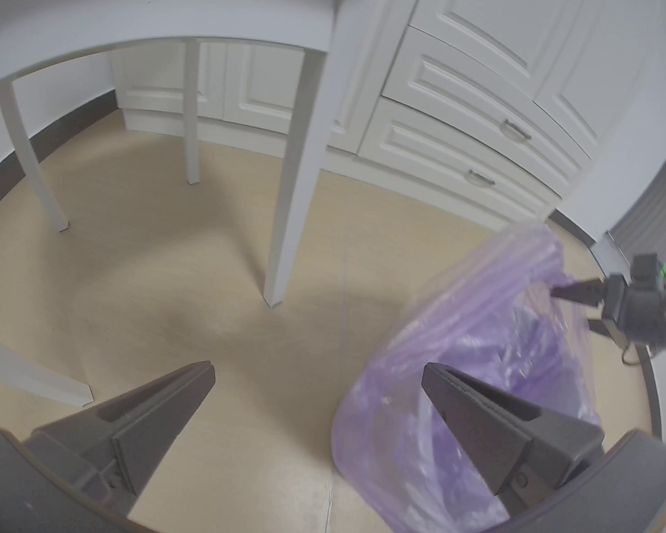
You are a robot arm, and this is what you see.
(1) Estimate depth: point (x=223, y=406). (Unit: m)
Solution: Approximately 0.266 m
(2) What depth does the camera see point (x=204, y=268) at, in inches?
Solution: Approximately 14.7 in
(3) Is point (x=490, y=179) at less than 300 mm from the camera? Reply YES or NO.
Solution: NO
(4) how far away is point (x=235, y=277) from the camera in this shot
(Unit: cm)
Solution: Approximately 38.5 cm
